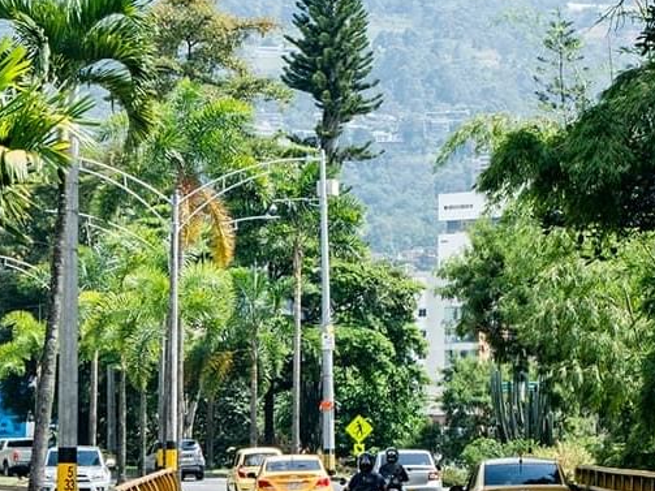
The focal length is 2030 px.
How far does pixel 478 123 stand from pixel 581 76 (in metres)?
9.07

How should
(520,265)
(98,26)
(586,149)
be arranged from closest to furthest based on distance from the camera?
(98,26), (586,149), (520,265)

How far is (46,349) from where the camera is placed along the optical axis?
75.0 feet

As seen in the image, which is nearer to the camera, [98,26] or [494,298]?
[98,26]

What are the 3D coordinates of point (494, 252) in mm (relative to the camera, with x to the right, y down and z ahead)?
(5369, 210, 65393)

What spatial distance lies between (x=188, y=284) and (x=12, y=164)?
5351 centimetres

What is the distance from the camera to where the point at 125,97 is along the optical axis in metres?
23.9

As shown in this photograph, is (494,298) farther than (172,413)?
Yes

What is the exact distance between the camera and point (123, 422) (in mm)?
75979

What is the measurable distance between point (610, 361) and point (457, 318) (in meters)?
19.5

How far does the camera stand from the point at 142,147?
75.4 meters

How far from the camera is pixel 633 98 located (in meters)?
27.8

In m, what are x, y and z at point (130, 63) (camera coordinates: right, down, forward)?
(-2.27, -2.10, 23.45)

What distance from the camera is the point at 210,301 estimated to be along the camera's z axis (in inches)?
2838

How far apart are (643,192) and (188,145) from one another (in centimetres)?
4063

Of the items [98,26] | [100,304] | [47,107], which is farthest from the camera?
[100,304]

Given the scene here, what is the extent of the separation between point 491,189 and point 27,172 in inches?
527

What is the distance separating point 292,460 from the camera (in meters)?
45.5

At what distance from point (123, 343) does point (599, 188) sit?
148 feet

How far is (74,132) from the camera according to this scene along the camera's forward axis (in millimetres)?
20533

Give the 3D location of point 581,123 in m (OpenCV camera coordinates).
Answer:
(3.58, -1.72, 28.65)

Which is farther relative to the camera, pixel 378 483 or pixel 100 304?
pixel 100 304

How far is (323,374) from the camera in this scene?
72.7 m
